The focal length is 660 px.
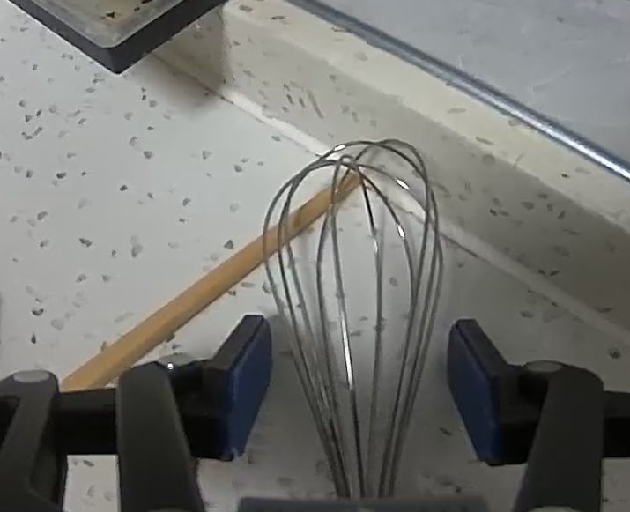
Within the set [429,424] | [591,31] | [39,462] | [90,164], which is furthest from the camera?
[90,164]

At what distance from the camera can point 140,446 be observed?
0.07 meters

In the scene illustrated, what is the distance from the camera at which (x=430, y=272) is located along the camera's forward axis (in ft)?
0.60

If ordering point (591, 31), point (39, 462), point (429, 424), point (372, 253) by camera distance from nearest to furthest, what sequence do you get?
1. point (39, 462)
2. point (591, 31)
3. point (429, 424)
4. point (372, 253)

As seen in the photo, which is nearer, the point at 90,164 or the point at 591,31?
the point at 591,31

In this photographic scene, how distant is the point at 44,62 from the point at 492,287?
7.44 inches

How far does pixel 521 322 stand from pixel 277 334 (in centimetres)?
6.6

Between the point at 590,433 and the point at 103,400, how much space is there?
6.7cm

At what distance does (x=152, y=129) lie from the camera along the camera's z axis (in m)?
0.22

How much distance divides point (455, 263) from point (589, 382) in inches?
3.80

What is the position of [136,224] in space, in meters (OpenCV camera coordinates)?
(-0.055, -0.009, 0.197)

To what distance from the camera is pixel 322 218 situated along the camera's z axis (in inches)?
7.69

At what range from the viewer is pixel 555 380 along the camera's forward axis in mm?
91

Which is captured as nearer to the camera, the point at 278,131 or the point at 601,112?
the point at 601,112

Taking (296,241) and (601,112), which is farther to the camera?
(296,241)

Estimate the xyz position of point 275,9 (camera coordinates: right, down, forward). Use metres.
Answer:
(-0.012, -0.073, 0.186)

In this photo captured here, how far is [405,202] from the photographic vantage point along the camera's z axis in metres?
0.19

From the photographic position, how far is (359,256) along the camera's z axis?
0.617ft

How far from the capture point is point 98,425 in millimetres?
90

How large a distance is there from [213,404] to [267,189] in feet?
0.37

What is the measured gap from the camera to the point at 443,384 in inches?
6.59

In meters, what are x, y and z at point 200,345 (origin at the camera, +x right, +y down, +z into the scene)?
(-0.031, 0.024, 0.176)
